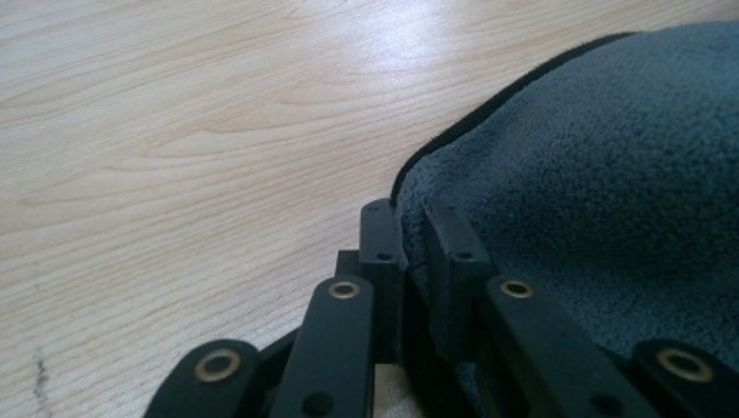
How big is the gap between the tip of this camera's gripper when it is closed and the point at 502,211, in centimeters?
3.1

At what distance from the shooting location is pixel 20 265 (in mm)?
115

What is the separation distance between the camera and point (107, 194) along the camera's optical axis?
0.128m

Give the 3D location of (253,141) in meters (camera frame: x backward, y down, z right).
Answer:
(-0.139, -0.025, -0.043)

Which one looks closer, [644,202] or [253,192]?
[644,202]

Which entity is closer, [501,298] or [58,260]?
[501,298]

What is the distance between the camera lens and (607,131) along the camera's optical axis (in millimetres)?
92

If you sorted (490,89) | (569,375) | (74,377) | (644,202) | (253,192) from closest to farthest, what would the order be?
(569,375) → (644,202) → (74,377) → (253,192) → (490,89)

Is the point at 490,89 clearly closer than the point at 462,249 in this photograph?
No

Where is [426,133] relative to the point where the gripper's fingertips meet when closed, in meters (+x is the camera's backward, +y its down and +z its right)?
(-0.027, -0.036, 0.011)

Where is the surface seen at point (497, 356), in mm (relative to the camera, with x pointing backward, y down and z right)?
(-66, 26, 22)

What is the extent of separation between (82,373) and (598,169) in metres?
0.139

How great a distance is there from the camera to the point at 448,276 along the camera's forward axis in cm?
7.6

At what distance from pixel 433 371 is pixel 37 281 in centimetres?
11.8

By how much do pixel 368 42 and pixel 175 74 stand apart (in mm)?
84

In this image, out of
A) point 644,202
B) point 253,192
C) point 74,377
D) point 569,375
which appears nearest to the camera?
point 569,375

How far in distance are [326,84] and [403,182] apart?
6.5 cm

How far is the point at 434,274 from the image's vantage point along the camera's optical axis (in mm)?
86

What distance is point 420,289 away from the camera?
3.59 inches

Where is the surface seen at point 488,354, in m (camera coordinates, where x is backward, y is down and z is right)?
(-0.070, 0.027, 0.022)

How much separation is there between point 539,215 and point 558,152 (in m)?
0.022

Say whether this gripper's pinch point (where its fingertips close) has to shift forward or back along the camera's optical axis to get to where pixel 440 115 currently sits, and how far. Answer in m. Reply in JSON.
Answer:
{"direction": "forward", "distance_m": 0.032}

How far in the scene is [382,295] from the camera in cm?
7.8

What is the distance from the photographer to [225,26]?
0.176 m

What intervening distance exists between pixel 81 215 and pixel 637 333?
0.532ft

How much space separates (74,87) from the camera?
0.510ft

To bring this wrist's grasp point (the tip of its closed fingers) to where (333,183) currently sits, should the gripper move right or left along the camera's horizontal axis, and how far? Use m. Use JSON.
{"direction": "left", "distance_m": 0.022}
